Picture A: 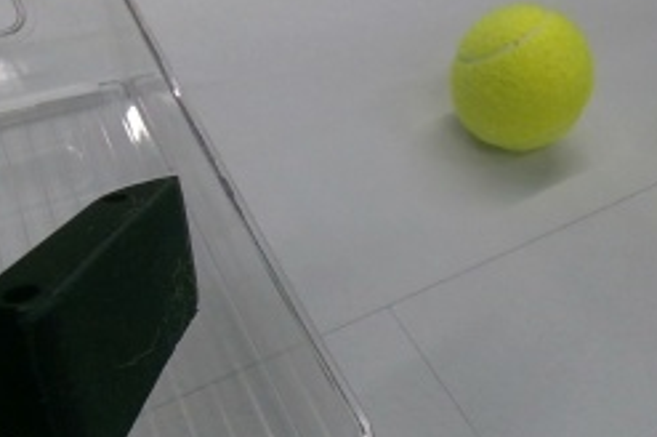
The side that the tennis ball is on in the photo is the right.
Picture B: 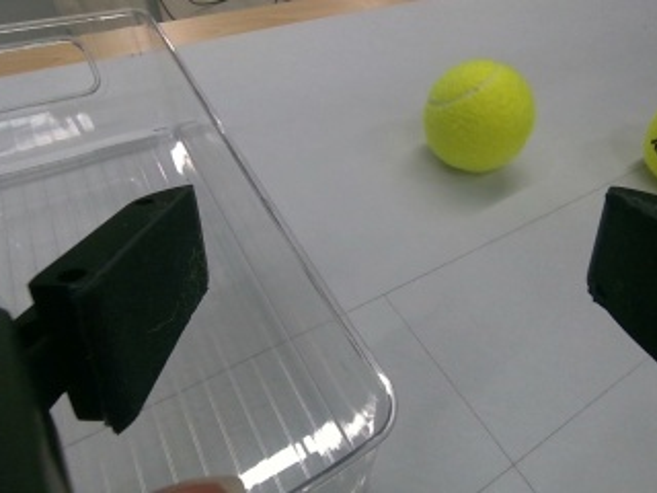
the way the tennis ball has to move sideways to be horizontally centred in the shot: left.
